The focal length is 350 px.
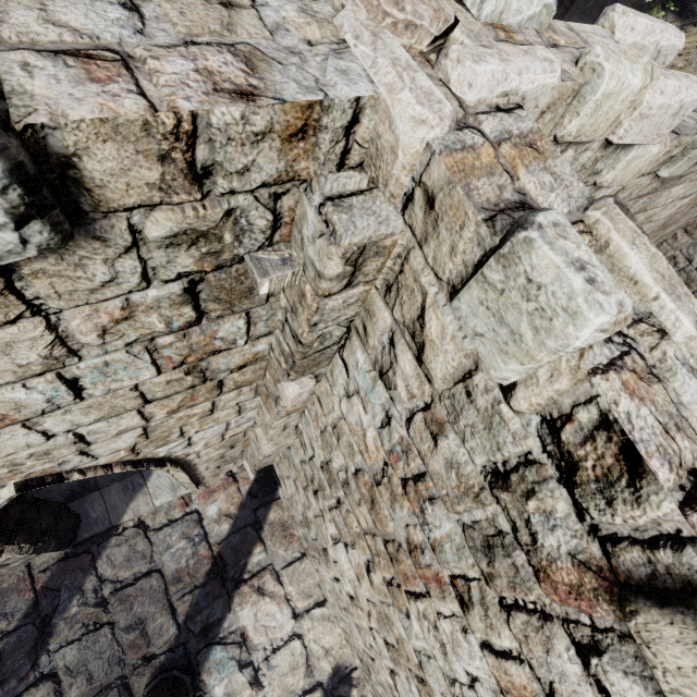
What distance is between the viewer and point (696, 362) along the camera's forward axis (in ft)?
3.72

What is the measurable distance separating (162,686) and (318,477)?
4.27m

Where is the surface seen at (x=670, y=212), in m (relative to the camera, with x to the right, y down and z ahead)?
(5.17, -2.18, 5.60)

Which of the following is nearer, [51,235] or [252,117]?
[51,235]

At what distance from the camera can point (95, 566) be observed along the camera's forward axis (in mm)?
5809

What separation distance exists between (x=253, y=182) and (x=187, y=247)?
0.40 metres

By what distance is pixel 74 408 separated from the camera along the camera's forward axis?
2.10 metres

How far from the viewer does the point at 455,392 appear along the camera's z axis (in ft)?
5.13

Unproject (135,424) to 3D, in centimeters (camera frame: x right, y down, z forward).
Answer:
(-167, 59, 273)

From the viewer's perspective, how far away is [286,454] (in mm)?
5086

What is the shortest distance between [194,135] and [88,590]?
7.47 m

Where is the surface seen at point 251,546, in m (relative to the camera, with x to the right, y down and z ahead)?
(-1.81, 3.67, 6.48)

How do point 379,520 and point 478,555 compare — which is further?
point 379,520

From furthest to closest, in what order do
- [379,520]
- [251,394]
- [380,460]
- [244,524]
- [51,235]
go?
[244,524] > [251,394] > [379,520] > [380,460] > [51,235]

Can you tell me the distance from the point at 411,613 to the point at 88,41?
3799mm

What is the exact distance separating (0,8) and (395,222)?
1417 mm

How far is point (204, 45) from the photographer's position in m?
1.20

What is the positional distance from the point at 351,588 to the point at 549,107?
193 inches

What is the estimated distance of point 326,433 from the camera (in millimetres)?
3342

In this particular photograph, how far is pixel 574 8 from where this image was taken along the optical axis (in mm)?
7730

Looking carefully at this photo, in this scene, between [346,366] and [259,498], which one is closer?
[346,366]

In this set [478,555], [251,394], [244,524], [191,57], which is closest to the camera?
[191,57]

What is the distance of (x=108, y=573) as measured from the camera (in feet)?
19.1
